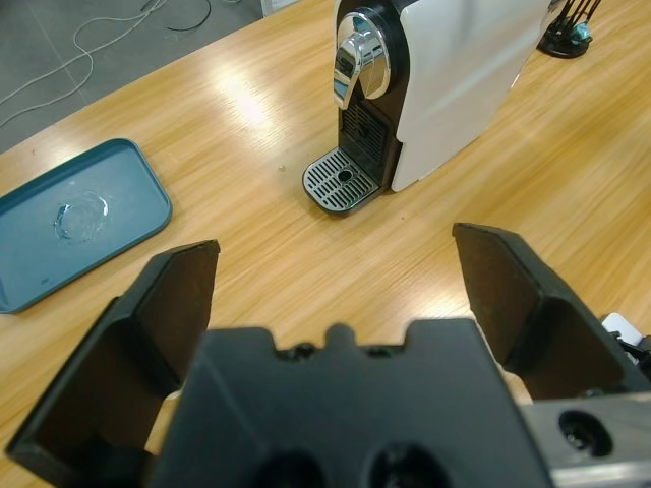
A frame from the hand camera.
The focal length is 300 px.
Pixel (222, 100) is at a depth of 0.462 m.
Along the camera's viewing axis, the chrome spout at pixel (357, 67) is 0.245 m out.
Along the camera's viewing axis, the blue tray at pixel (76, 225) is 0.386 m out.
